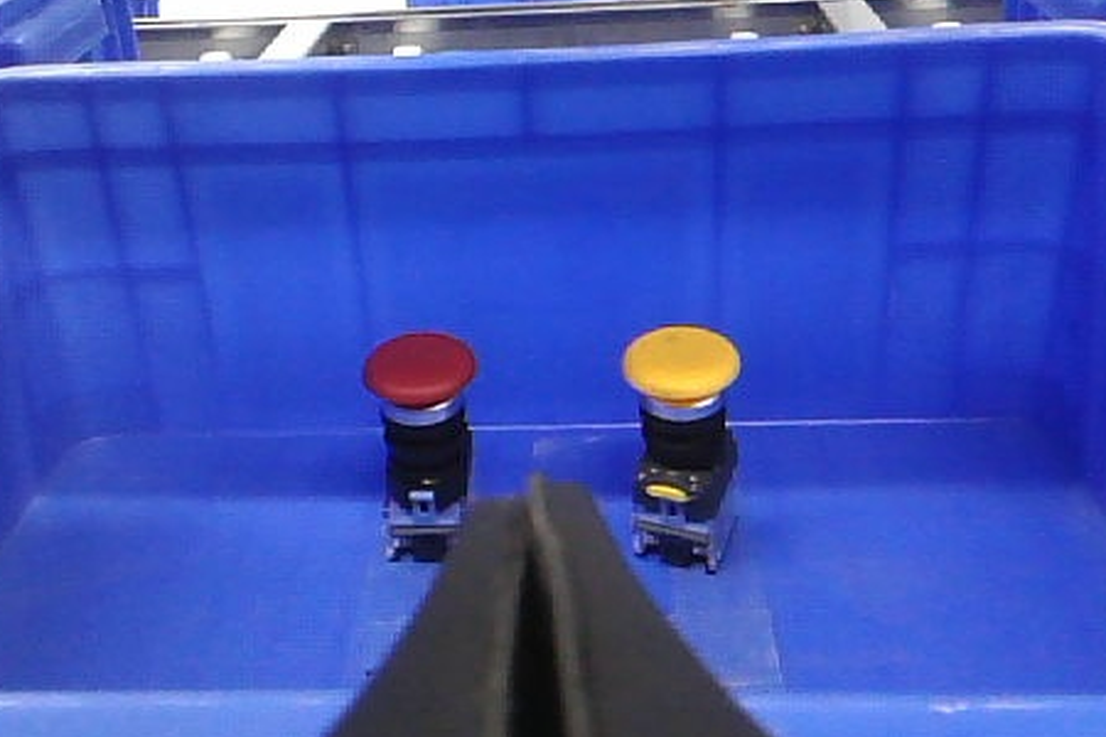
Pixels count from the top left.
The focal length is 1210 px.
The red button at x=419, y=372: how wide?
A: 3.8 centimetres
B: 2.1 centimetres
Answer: A
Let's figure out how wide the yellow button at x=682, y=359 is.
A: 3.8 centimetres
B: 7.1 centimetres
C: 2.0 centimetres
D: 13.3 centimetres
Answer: A
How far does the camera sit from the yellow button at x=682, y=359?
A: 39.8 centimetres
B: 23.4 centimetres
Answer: A
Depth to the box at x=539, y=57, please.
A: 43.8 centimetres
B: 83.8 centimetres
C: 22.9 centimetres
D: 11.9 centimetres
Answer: A
